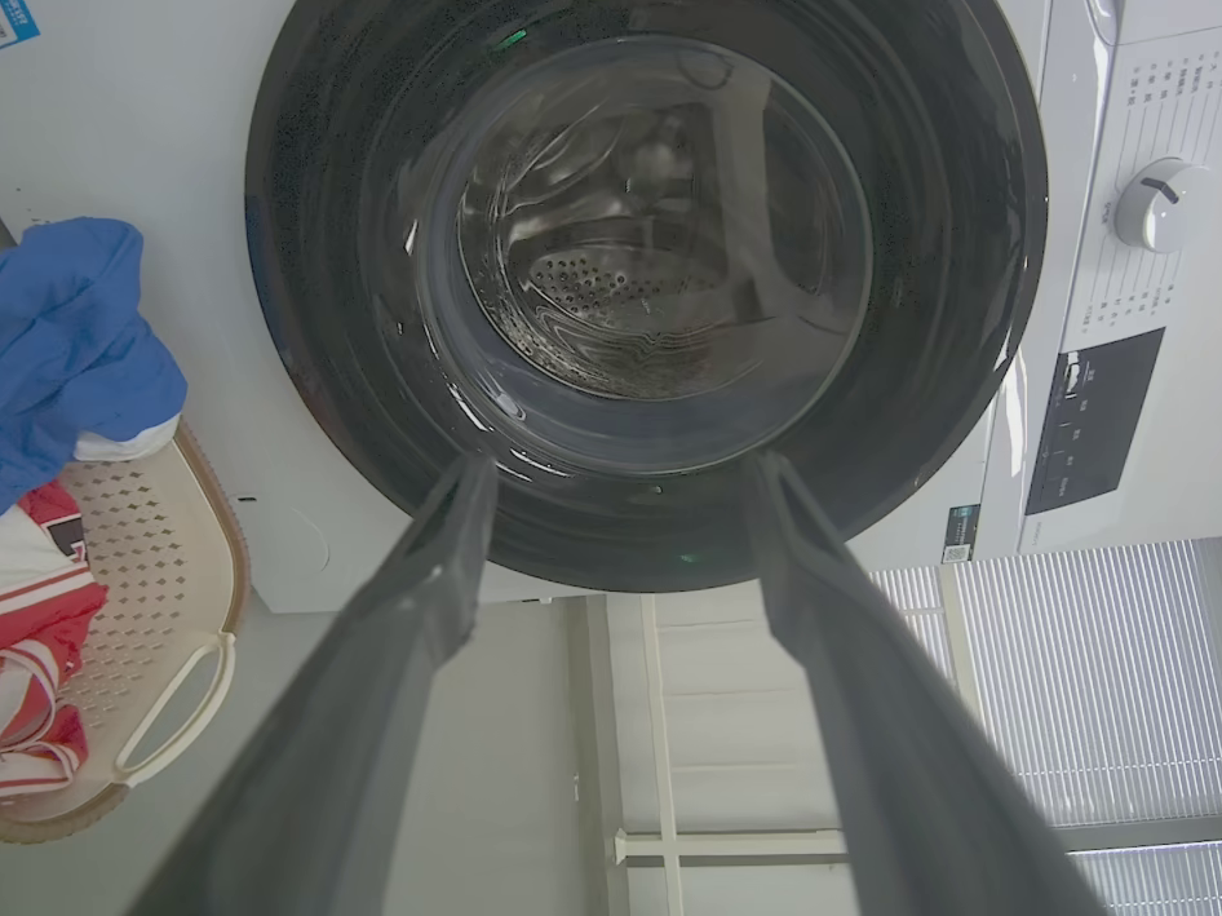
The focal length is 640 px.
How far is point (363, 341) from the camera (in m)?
0.442
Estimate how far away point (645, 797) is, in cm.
187.1
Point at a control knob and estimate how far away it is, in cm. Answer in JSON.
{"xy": [1154, 206], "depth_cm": 38.0}
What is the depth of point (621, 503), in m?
0.516
